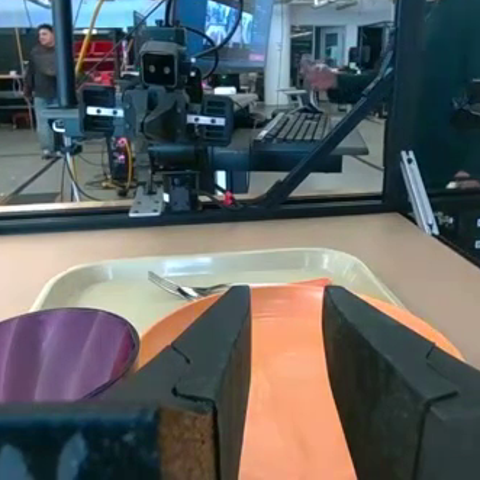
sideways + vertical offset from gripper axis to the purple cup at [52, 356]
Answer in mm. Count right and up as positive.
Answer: (-111, -93)
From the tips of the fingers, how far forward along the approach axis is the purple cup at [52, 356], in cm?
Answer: 10.9
